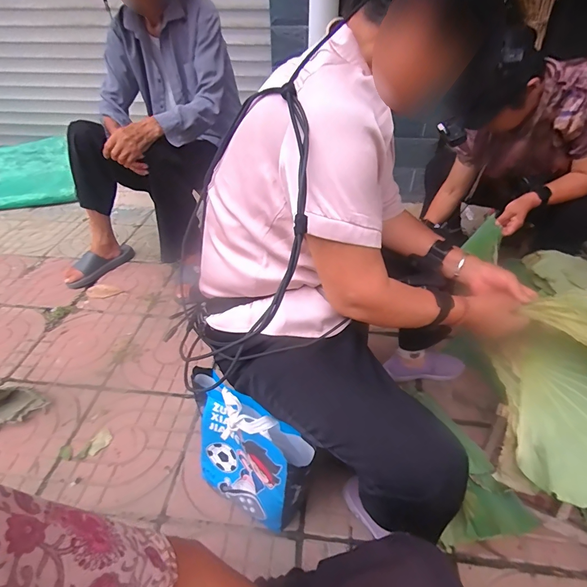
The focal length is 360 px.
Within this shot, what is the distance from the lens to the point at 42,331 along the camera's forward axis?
1.181 meters

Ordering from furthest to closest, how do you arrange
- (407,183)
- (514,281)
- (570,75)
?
(407,183), (570,75), (514,281)

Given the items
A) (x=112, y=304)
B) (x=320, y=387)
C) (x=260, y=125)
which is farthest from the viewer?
(x=112, y=304)

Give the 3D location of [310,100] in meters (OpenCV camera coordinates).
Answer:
(0.021, -0.243, 0.452)

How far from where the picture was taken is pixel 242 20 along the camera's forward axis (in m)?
1.557

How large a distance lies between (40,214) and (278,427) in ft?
5.725

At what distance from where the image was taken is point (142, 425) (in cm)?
94.4

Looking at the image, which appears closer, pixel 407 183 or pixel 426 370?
pixel 426 370

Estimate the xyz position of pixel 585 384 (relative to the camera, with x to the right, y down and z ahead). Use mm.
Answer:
(505, 158, 620)

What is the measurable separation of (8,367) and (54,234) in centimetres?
76.4

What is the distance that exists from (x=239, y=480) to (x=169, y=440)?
25.0 centimetres

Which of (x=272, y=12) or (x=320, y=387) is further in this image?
(x=272, y=12)

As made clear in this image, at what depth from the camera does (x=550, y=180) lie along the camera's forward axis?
1019 mm

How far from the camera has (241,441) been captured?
71.5cm

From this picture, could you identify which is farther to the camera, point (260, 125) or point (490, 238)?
point (490, 238)

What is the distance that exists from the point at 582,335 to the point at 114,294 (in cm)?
135.8

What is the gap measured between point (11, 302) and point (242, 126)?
4.061 ft

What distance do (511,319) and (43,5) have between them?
205.9 cm

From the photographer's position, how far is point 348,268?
0.502m

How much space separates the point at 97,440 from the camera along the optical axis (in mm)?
904

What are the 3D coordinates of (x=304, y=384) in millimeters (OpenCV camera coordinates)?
(17, 143, 560)

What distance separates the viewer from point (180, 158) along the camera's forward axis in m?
1.394

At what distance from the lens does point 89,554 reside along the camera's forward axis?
0.230 m
